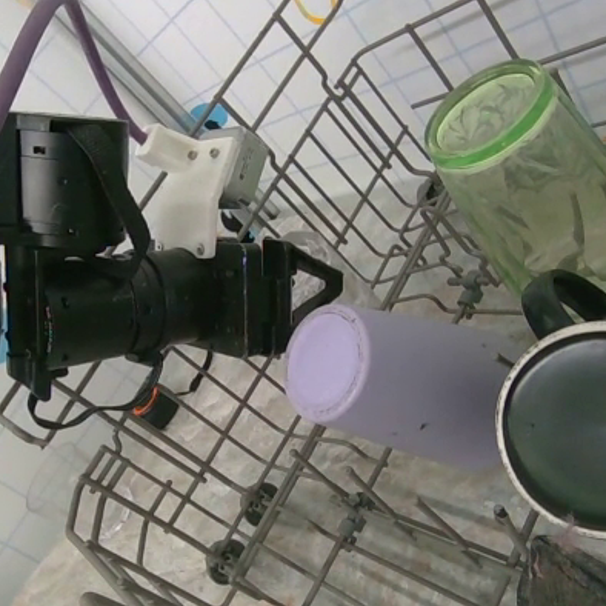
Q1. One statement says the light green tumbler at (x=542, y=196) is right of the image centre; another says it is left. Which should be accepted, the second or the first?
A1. The first

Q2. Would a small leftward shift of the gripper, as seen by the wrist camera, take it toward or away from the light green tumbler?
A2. Away from

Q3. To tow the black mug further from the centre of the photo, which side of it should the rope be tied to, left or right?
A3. Right

